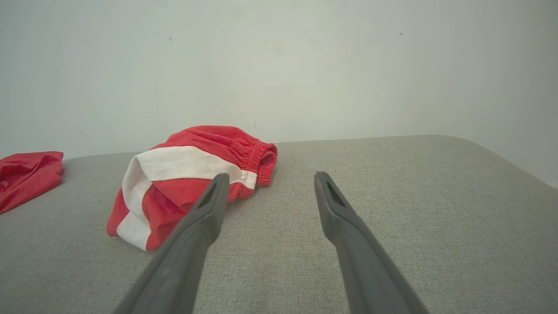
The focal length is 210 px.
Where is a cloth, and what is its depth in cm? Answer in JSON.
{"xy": [171, 172], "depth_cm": 21.4}
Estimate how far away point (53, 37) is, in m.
0.56
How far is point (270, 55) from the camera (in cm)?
54.3
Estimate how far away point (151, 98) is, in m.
0.62
